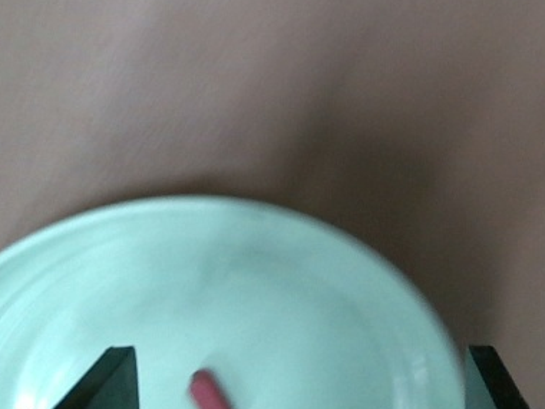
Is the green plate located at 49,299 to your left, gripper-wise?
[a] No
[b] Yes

[b] Yes

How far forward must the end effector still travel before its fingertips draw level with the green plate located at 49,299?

2.0 cm

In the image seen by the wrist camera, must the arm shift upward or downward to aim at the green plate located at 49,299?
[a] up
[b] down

[a] up

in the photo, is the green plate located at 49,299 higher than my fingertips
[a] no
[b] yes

[b] yes

